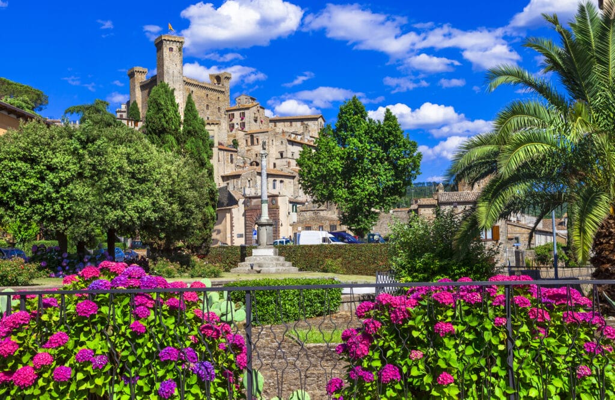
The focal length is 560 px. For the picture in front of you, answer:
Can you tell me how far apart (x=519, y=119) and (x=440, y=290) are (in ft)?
31.6

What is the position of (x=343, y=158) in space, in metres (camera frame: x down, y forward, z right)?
(-3.47, 46.53, 2.99)

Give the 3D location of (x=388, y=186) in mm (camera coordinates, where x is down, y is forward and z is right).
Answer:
(-1144, 46094, 6693)

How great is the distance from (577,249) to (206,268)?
1976cm

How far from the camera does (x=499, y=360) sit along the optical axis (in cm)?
427

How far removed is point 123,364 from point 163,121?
3225cm

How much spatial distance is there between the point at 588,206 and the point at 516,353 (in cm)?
773

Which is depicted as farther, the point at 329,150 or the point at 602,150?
the point at 329,150

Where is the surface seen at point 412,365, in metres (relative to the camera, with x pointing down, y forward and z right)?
(1.26, 4.24, 0.80)

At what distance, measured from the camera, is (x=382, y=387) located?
4270mm

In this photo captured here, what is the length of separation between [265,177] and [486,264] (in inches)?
750

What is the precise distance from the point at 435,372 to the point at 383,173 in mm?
42005

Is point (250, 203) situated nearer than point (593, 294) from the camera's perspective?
No

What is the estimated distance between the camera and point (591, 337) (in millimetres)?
4430

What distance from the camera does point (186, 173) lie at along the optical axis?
94.6ft

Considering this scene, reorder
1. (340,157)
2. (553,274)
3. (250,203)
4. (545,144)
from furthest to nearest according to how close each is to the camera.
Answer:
(250,203)
(340,157)
(553,274)
(545,144)

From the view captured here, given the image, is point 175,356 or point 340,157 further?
point 340,157

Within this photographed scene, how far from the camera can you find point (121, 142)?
26344mm

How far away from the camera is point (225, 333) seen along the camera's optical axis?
4.68m

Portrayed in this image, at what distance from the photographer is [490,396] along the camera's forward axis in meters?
4.26

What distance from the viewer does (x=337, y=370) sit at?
26.2ft

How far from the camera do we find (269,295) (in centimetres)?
1289

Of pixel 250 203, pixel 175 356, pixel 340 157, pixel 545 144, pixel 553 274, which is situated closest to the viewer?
pixel 175 356
